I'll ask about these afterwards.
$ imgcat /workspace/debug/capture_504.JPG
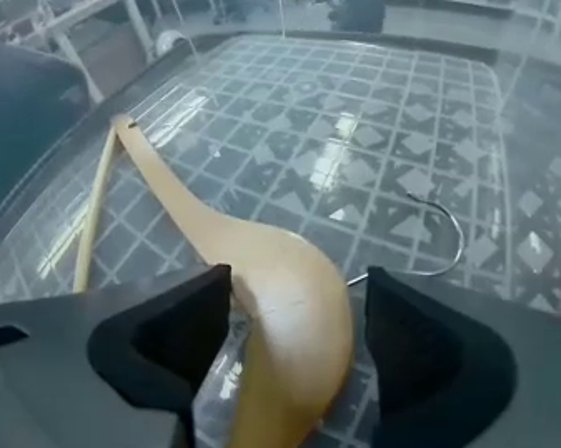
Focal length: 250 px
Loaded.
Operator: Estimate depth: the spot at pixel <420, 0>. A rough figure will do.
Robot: about 17 centimeters
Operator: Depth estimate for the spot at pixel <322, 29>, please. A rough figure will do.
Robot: about 26 centimeters
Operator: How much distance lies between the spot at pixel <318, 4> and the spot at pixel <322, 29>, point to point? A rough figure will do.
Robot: about 3 centimeters
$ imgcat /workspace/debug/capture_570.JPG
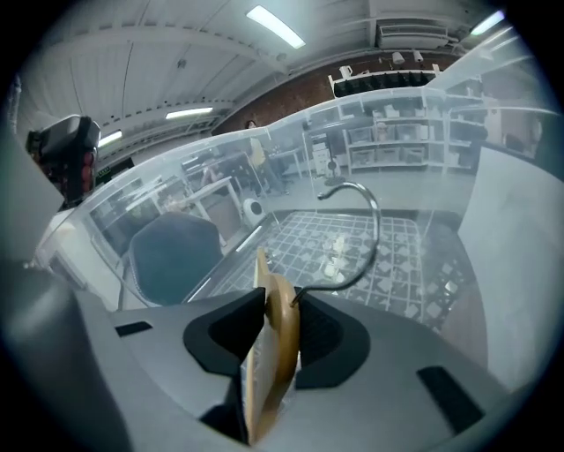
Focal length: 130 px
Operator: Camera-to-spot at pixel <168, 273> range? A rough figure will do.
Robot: about 22 centimeters
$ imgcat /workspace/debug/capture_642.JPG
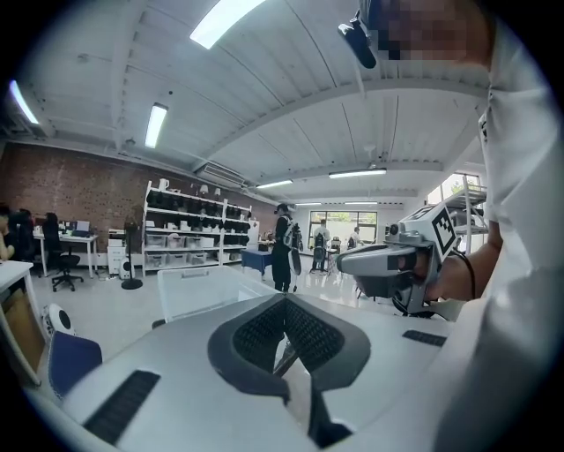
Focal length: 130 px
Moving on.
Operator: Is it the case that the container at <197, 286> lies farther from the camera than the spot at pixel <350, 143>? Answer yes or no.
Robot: no
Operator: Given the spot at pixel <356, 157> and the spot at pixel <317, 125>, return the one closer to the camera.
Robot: the spot at pixel <317, 125>
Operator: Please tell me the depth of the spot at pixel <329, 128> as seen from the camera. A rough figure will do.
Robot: about 180 centimeters
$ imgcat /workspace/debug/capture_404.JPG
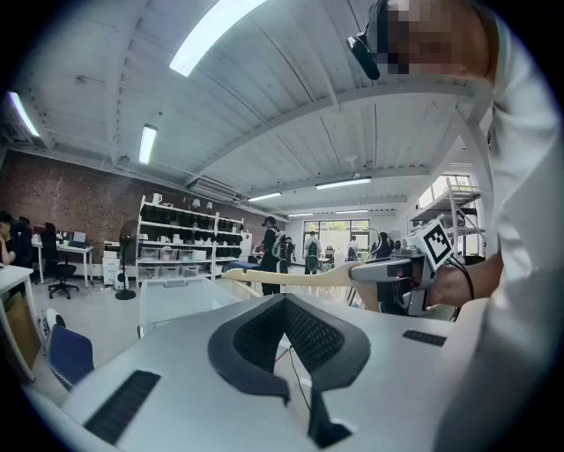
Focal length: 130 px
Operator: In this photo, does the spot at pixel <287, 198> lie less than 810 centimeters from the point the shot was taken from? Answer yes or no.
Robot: yes
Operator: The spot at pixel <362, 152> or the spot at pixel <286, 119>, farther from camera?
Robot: the spot at pixel <362, 152>
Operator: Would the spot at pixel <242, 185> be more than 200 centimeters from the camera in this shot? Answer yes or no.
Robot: yes
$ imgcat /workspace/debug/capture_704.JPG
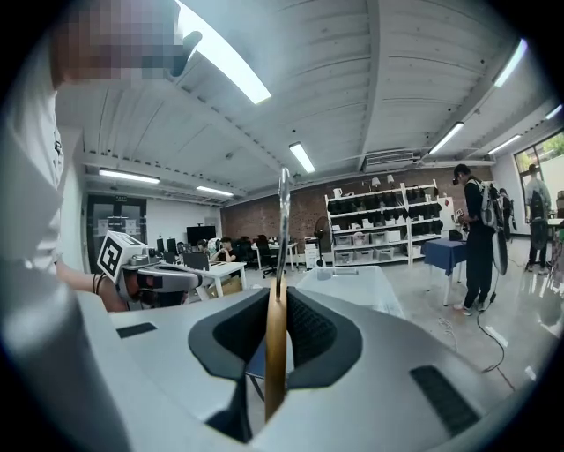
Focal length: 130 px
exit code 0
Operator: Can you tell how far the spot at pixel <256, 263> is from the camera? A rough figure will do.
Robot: about 481 centimeters
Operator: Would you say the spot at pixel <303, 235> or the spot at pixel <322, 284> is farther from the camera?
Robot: the spot at pixel <303, 235>
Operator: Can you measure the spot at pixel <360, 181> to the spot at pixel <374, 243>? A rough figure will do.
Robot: about 193 centimeters
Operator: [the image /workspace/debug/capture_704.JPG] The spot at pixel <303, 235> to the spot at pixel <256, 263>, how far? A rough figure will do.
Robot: about 206 centimeters
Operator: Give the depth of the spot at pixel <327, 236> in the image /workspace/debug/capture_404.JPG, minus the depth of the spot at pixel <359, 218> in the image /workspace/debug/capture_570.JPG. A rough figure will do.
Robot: 476 centimeters
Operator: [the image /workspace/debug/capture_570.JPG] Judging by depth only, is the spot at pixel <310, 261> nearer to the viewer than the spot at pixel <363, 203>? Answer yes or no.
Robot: yes
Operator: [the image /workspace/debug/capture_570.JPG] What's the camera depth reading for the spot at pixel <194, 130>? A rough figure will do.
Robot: about 343 centimeters
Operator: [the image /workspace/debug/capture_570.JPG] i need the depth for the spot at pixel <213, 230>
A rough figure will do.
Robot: about 31 centimeters
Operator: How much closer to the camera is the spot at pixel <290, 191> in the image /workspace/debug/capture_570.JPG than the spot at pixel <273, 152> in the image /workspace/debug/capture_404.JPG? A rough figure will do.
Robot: 190 centimeters
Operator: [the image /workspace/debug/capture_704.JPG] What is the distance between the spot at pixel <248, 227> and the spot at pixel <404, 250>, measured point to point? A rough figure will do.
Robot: about 526 centimeters
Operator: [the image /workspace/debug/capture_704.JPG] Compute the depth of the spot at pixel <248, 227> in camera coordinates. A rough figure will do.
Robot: about 514 centimeters
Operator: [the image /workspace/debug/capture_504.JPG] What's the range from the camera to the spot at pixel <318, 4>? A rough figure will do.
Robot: about 23 centimeters
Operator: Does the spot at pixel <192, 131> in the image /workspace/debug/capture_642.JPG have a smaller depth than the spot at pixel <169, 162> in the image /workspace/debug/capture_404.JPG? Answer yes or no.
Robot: yes
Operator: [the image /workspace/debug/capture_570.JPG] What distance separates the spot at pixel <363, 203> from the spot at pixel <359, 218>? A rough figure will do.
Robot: about 4 centimeters
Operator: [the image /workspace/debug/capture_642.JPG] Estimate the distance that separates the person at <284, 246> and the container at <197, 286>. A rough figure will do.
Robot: about 151 centimeters
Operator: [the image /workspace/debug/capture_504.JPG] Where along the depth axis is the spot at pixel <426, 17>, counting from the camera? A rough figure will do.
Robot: about 18 centimeters
